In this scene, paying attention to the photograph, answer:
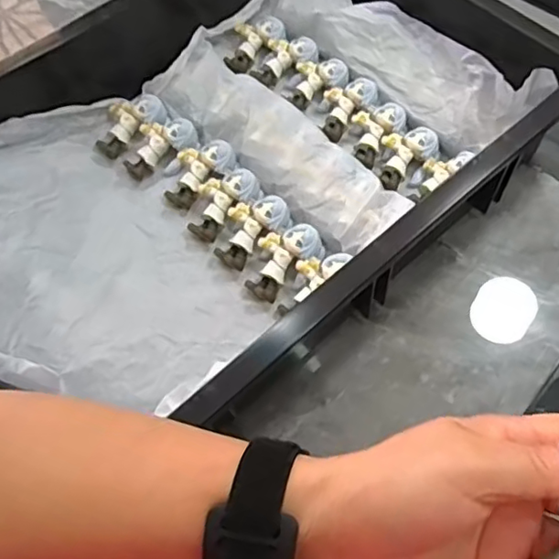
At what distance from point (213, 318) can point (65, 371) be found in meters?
0.100

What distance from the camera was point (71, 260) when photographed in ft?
1.460

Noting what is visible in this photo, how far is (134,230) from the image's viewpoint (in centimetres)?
45.8

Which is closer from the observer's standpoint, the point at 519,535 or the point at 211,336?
the point at 519,535

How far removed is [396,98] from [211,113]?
153mm

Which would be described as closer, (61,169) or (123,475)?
(123,475)

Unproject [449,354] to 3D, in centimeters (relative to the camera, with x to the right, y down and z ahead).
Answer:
(11.9, 5.1, 39.7)

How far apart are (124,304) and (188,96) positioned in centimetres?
18.7

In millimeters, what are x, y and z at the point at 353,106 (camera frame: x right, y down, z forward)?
(62, -144, 471)

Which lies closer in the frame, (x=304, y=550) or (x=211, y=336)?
(x=304, y=550)

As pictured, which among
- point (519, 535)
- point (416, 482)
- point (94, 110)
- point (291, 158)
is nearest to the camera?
point (416, 482)

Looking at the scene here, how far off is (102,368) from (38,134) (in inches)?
8.19

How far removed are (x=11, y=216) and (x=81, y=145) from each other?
9.8 centimetres

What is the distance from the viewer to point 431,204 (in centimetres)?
34.2

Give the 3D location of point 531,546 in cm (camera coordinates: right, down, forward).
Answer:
(10.3, 10.8, 23.3)

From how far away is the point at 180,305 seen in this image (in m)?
0.422

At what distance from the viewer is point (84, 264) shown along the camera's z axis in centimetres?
44.5

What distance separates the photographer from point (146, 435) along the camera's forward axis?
10.11 inches

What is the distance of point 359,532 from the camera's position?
0.216 meters

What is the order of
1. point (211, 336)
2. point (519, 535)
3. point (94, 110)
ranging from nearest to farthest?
1. point (519, 535)
2. point (211, 336)
3. point (94, 110)

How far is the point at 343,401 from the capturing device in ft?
1.289

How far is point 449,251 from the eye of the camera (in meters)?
0.430

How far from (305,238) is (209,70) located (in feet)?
0.604
